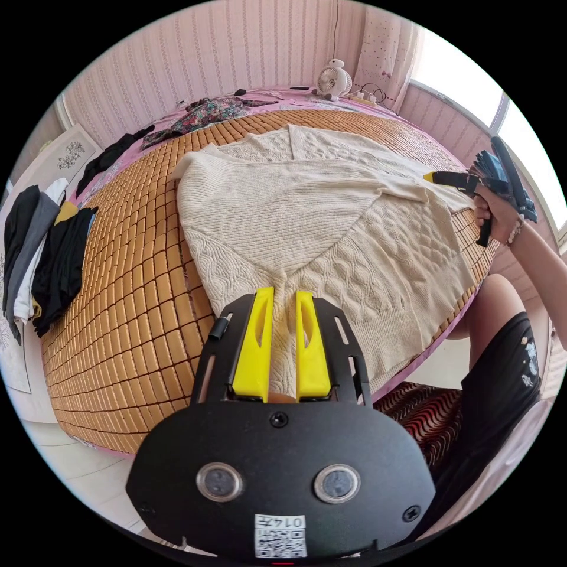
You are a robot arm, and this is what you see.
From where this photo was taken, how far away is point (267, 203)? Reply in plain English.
Seen from the camera, point (267, 203) lies at a depth of 0.260 m.
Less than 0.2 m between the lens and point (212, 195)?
Nope
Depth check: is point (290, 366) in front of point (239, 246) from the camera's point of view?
Yep
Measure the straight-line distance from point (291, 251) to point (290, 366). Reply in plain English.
The estimated distance from point (290, 366) to point (291, 251) is 0.155 m.
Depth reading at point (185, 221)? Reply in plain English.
By my estimate, point (185, 221) is 0.235 m from the camera.
